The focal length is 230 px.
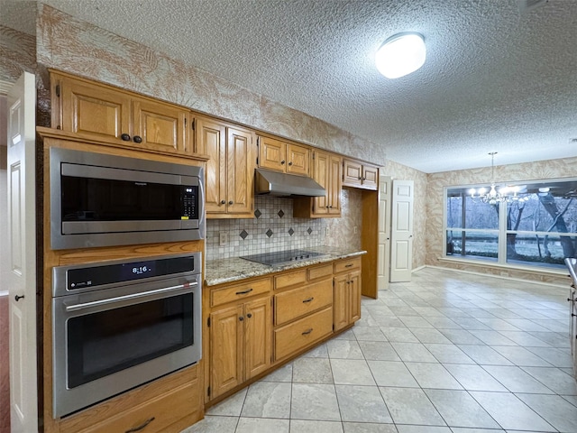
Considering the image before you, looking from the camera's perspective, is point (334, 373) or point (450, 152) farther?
point (450, 152)

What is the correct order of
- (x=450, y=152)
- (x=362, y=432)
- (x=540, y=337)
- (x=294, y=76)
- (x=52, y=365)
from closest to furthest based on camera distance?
(x=52, y=365) → (x=362, y=432) → (x=294, y=76) → (x=540, y=337) → (x=450, y=152)

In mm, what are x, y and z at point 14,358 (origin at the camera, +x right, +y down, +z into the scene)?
(-1504, 780, 1287)

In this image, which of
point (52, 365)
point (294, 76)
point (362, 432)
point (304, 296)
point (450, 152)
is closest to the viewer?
point (52, 365)

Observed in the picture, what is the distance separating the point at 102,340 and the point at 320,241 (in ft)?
8.87

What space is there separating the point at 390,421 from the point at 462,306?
295 cm

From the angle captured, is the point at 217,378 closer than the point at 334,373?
Yes

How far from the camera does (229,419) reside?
165 centimetres

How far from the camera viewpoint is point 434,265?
6348mm

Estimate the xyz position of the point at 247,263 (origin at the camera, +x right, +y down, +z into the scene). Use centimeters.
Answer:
(-38, 44, 217)

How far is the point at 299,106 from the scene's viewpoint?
7.98 feet

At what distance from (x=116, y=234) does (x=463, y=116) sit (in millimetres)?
3492

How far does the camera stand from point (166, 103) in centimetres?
167

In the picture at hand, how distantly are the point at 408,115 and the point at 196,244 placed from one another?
263cm

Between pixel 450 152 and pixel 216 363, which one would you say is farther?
pixel 450 152

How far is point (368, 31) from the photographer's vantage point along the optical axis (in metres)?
1.40

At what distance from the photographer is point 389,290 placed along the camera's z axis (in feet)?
14.7

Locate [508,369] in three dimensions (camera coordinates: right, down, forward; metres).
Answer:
(2.07, 1.44, 2.21)

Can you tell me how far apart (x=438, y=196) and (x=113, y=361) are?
7.23 metres

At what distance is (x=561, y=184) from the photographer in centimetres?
476

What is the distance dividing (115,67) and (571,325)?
4333mm

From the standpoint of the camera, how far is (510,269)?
527 centimetres

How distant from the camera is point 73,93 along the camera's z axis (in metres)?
1.35
